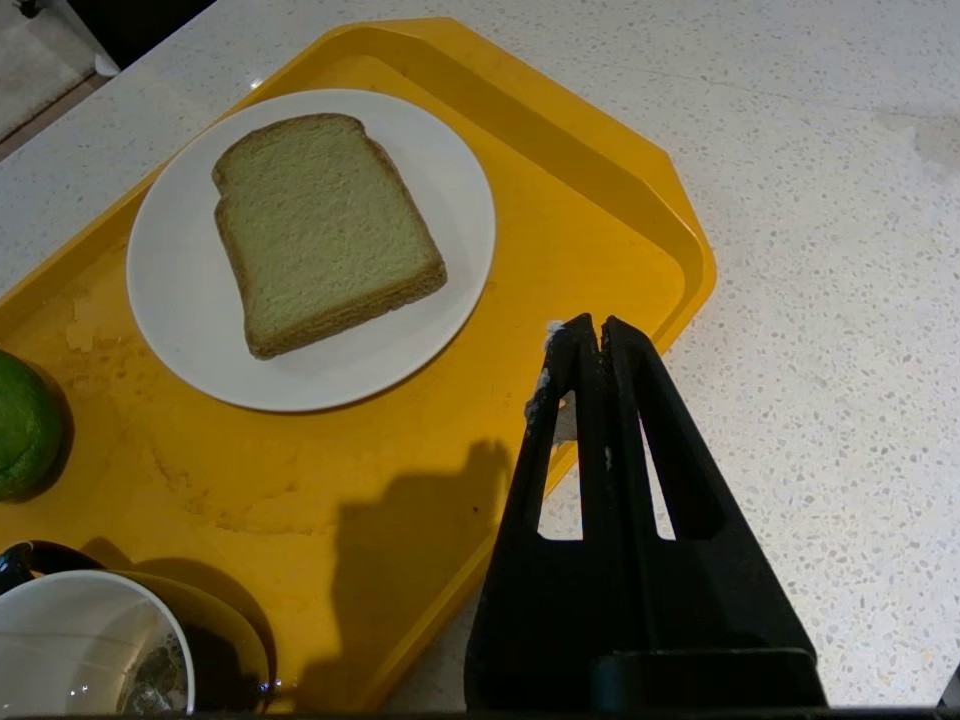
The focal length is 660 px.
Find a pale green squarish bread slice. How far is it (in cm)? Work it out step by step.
Position in the image: (321, 226)
Edge pixels: (229, 258), (405, 188)
Size in the image = sqrt((405 - 229)^2 + (258 - 188)^2) = 189 px
Actual size: about 10.3 cm
Depth = focal length * actual size / size in the image = 660 * 10.3 / 189 = 36.0 cm
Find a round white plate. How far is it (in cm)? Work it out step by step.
Position in the image: (183, 293)
Edge pixels: (136, 320), (486, 180)
Size in the image = sqrt((486 - 136)^2 + (320 - 180)^2) = 377 px
Actual size: about 20.9 cm
Depth = focal length * actual size / size in the image = 660 * 20.9 / 377 = 36.6 cm
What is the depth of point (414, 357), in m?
0.354
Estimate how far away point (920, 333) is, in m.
0.360
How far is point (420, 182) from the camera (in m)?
0.393
